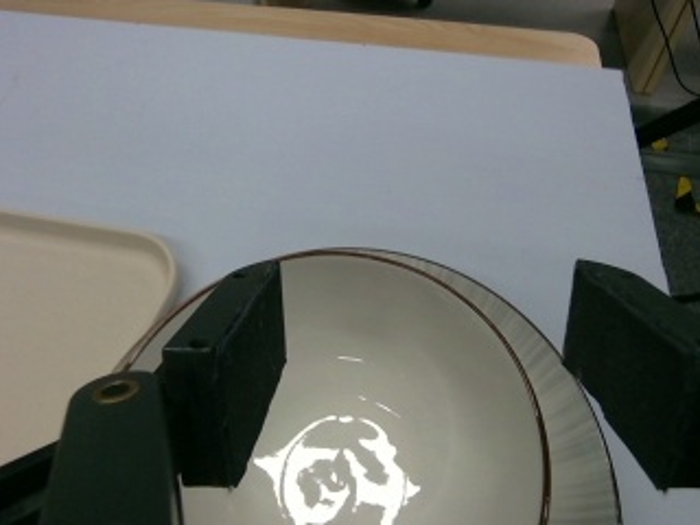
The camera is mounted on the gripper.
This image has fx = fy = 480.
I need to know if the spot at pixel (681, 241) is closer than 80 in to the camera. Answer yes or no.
yes
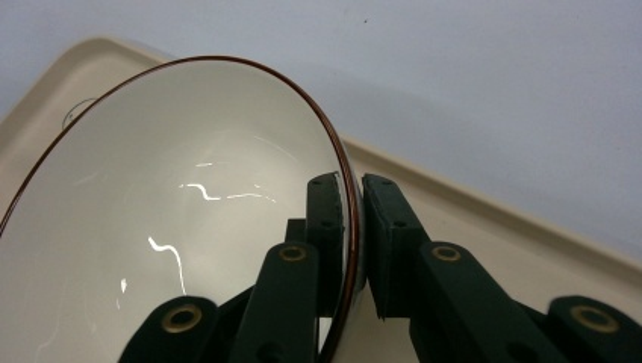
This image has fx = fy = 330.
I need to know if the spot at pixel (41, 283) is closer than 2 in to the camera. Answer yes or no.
no
